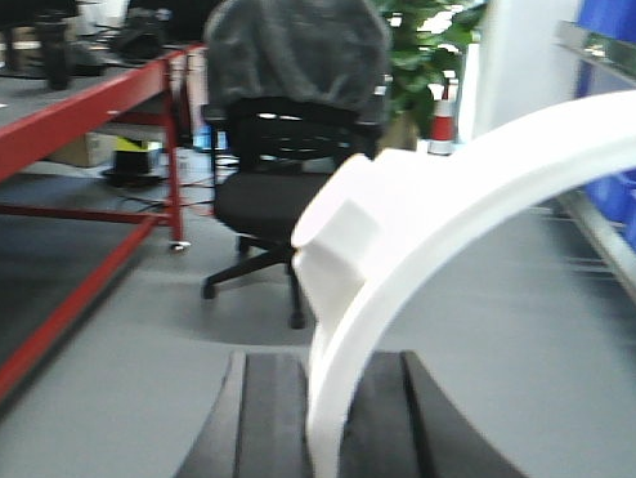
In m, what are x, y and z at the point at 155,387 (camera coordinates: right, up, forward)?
(-0.460, -0.418, 1.811)

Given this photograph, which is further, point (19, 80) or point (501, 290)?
point (501, 290)

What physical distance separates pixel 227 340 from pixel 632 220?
1.27 metres

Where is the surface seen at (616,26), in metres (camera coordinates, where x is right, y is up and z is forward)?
(0.959, 0.686, 2.043)

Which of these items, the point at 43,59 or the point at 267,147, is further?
the point at 267,147

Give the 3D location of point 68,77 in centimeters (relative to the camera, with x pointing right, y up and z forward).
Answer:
(-68.8, 44.6, 176.0)

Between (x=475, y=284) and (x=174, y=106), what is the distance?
1300mm

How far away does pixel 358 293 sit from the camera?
0.295 feet

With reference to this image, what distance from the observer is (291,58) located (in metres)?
2.20

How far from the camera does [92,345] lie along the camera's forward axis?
6.503ft

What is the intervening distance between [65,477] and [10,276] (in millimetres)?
1090

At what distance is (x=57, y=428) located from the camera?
166.0 cm

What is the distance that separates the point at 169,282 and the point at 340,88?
0.94 meters

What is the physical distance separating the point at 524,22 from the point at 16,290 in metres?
2.30

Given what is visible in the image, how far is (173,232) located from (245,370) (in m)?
2.52

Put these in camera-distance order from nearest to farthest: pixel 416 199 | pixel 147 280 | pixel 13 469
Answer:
pixel 416 199 < pixel 13 469 < pixel 147 280

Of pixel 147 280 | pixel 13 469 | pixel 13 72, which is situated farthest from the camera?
pixel 147 280

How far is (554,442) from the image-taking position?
1642mm

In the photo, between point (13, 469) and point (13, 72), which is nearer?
point (13, 469)

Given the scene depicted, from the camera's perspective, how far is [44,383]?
182.2cm

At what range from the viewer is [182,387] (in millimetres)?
1812

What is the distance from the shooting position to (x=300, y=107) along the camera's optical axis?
225.4cm

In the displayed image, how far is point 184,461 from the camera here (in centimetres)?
8.0
